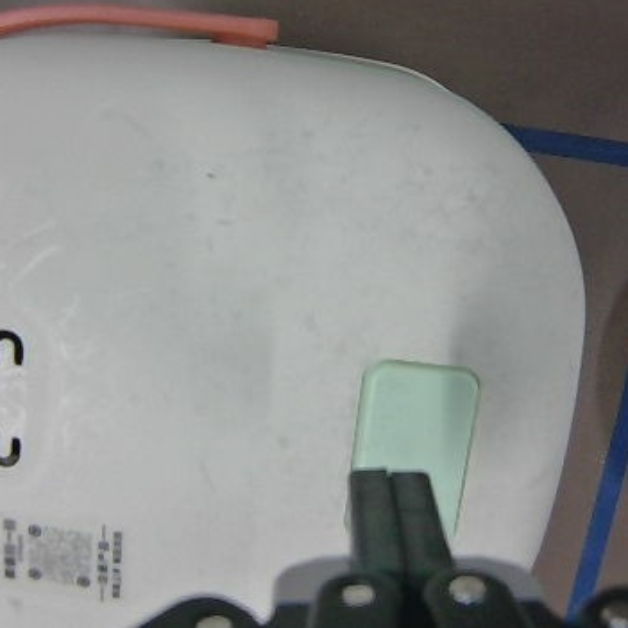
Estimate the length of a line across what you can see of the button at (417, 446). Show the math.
Real span ~ 2.6 cm
Endpoints: (355, 438), (469, 454)
Span in the image = sqrt((469 - 355)**2 + (454 - 438)**2) = 115 px
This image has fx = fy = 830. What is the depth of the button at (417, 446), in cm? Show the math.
Depth = focal length * real span / span in the image = 830 * 2.6 / 115 = 18.8 cm
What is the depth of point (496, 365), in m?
0.18
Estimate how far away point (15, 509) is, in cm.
19.7
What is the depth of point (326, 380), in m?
0.18
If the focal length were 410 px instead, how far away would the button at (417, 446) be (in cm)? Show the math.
Depth = focal length * real span / span in the image = 410 * 2.6 / 115 = 9.3 cm
